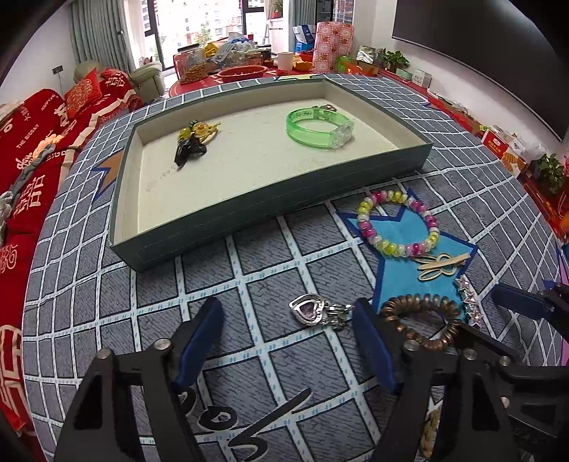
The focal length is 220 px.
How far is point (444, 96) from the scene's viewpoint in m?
1.262

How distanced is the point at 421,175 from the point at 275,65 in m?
1.078

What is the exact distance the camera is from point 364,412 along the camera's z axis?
0.087m

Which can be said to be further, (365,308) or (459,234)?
(459,234)

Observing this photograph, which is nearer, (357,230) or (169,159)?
(357,230)

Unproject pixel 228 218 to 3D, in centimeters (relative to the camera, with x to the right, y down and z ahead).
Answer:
(-3.7, -1.5, 13.3)

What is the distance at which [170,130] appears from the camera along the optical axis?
0.763 ft

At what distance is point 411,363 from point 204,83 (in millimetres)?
1098

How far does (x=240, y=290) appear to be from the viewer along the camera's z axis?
0.127 meters

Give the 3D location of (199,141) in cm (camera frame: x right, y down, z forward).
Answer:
(-8.9, -10.2, 19.2)

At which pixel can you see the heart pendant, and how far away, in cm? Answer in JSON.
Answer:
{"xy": [308, 310], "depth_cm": 11.8}

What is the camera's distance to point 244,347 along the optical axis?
0.109 m

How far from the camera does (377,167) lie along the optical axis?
0.160m

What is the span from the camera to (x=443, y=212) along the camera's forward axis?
0.164m

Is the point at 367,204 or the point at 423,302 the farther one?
the point at 367,204

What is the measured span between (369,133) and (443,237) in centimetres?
15.5

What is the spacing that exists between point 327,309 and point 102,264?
0.177 meters

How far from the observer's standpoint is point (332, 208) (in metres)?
0.162
